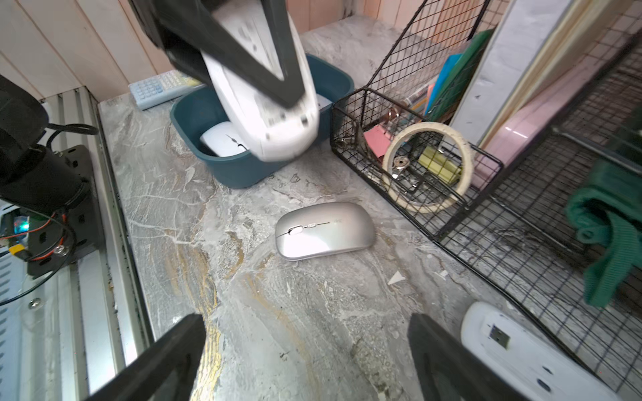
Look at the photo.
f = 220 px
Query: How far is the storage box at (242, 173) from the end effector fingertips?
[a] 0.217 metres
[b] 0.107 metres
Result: a
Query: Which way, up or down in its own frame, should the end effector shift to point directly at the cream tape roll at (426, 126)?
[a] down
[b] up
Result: b
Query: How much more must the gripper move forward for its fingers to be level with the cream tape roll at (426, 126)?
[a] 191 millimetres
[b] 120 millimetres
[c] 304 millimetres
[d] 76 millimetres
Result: a
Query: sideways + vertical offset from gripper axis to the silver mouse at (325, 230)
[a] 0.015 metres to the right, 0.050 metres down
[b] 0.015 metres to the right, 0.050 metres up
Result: a
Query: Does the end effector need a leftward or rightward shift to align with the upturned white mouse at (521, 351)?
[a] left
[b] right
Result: b
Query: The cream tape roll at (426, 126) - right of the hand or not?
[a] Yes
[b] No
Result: a
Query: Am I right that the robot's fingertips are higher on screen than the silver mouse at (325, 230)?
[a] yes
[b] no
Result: b
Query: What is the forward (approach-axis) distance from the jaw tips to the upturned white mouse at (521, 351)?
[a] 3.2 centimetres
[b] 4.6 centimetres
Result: b
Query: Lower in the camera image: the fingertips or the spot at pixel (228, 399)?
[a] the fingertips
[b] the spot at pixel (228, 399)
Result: b
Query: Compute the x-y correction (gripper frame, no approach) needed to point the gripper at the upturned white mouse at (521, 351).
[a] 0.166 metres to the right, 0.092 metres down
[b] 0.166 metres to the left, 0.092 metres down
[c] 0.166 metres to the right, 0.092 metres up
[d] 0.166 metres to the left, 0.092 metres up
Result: a
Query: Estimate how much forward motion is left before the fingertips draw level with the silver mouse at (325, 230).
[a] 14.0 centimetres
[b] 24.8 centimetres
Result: a
